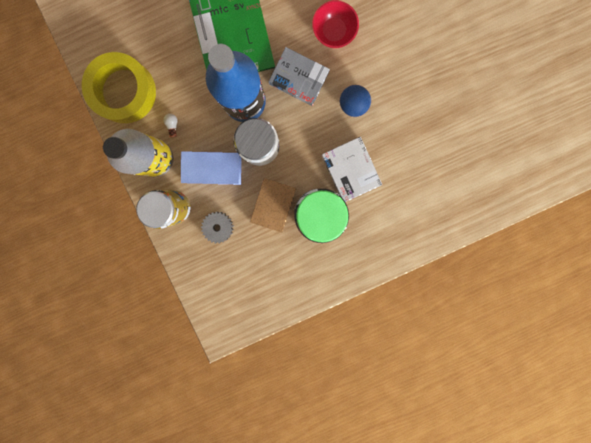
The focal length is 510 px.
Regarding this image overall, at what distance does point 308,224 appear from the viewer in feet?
2.631

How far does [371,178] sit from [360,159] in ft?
0.125

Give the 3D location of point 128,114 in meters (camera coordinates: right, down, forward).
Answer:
(-0.283, -0.182, 0.870)

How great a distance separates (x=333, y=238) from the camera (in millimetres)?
804

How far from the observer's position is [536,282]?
1.811 meters

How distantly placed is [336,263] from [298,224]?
6.51 inches

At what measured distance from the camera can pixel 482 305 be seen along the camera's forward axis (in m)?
1.815

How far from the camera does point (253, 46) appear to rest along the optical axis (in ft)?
2.955

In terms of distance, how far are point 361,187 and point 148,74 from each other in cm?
42.0

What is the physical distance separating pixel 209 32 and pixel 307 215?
0.377 m

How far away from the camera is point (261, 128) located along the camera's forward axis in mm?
799

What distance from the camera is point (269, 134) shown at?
0.800 metres

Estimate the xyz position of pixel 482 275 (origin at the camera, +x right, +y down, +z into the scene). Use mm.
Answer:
(658, 192, 1809)

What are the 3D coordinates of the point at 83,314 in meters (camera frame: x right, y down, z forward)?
(-0.747, 0.327, 1.811)

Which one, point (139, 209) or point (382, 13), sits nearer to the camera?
point (139, 209)

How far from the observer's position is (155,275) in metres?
1.804

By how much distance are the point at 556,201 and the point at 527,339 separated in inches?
41.79

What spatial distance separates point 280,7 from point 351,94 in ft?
0.685

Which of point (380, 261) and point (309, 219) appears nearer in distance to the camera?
point (309, 219)

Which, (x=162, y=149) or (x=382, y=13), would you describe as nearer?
(x=162, y=149)

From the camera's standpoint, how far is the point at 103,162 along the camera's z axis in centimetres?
178.1
